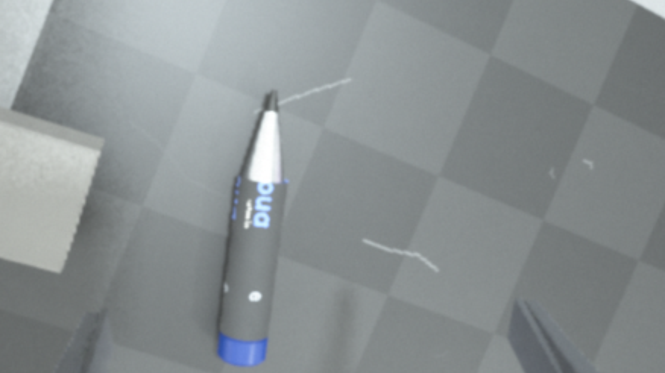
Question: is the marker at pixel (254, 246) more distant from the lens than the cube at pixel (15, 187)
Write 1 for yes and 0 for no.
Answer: 1

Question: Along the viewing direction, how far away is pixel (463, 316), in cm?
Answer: Roughly 27.4 cm.

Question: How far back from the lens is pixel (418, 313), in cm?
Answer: It's 26.8 cm away.

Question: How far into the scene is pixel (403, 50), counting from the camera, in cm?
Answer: 24.7 cm, roughly.

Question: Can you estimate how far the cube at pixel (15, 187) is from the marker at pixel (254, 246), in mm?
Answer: Around 80 mm, point to point.

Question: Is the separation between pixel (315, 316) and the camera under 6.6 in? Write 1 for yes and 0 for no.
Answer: 0

